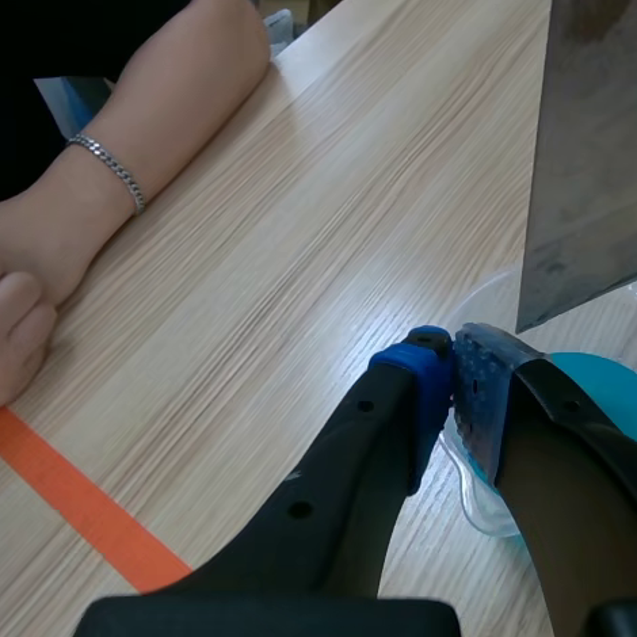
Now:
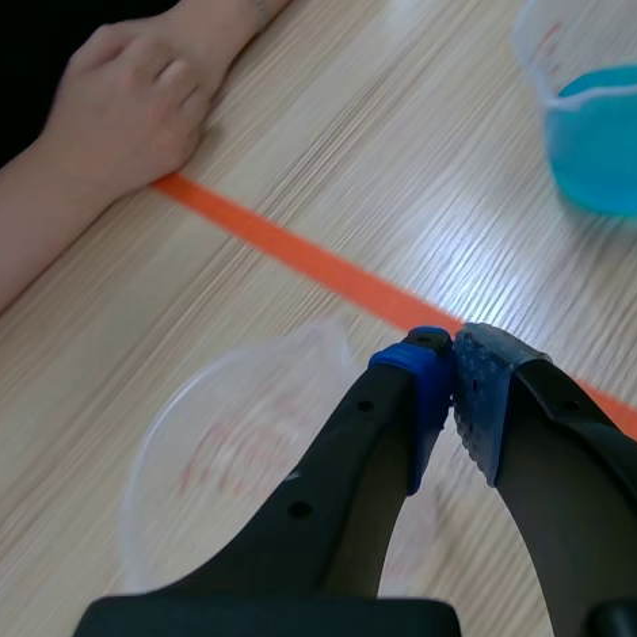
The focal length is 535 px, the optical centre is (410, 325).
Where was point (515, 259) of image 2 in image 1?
hidden
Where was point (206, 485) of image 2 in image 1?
out of view
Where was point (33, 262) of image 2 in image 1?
out of view
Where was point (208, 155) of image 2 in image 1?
[50, 384]
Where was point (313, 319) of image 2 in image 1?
out of view
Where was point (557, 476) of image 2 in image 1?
on the gripper
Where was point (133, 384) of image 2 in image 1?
out of view
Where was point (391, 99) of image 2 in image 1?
[282, 330]
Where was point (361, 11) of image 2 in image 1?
[254, 202]
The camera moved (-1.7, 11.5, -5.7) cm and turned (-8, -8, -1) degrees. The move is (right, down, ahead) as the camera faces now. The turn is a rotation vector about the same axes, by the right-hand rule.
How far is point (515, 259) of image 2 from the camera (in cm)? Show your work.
In image 1: hidden, so can't triangulate
Depth ≈ 27.2 cm
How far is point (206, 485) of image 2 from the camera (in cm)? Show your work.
In image 1: out of view, so can't triangulate
Depth ≈ 26.4 cm
